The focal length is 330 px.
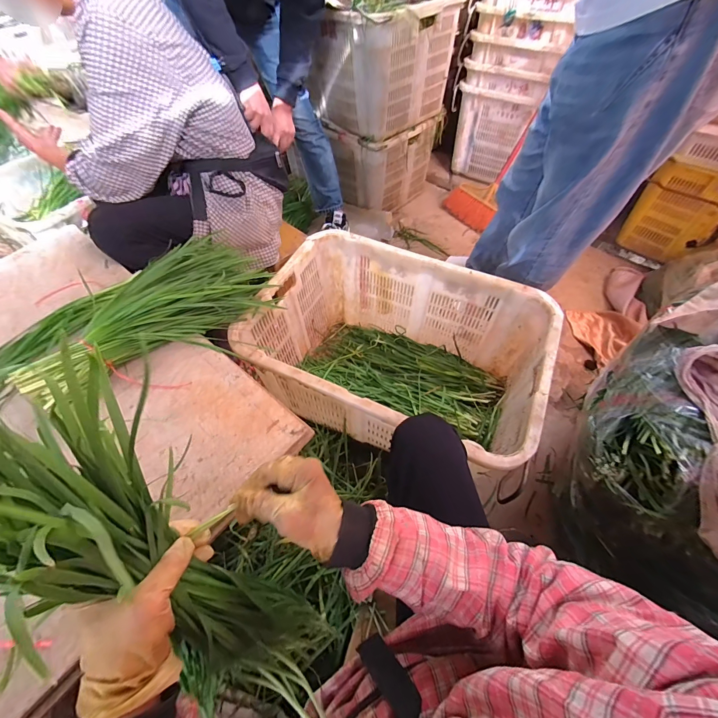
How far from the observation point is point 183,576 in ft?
0.94

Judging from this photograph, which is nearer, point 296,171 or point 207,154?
point 207,154

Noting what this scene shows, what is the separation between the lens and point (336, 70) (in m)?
1.17

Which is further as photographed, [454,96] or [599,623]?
[454,96]

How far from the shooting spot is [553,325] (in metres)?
0.75

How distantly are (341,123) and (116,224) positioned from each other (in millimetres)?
927

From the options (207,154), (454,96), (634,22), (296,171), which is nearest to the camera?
(634,22)

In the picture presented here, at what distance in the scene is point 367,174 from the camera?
135.6 centimetres

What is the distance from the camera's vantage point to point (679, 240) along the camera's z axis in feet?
3.80

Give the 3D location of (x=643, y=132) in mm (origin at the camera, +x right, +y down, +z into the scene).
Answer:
(481, -382, 564)

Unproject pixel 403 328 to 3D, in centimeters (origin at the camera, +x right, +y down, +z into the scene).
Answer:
(14.6, -10.0, 108.8)

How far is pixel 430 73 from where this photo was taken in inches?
47.10

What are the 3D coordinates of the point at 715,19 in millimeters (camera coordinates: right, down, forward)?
(475, -452, 445)

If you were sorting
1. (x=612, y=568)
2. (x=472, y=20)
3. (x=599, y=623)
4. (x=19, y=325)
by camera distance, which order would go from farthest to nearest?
(x=472, y=20) > (x=19, y=325) > (x=612, y=568) > (x=599, y=623)

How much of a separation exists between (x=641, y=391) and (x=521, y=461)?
0.752 feet

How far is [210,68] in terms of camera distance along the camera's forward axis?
0.80 meters

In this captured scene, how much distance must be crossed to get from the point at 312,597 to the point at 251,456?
26.0 centimetres

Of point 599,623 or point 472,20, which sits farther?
point 472,20

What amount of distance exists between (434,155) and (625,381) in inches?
59.13

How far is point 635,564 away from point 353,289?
2.946ft

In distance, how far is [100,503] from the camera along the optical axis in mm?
238

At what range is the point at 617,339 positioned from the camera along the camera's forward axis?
1.10 meters

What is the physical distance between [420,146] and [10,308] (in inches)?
57.33
